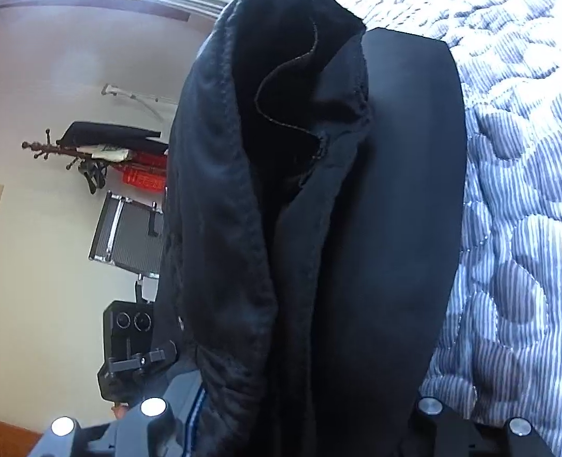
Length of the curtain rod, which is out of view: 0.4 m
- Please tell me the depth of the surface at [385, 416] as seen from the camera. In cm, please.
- 6.5 cm.
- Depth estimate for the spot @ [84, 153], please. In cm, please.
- 183.9 cm.
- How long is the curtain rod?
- The curtain rod is 0.4 m long.
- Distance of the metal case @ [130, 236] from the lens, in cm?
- 175.9 cm.
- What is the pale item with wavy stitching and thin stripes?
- It is a quilted bed cover.
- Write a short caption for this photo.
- A gripper camera's close view of black fabric on a bed, with a room turned sideways in the background.
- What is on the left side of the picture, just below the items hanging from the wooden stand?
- It is a dark case with silver metal edges.
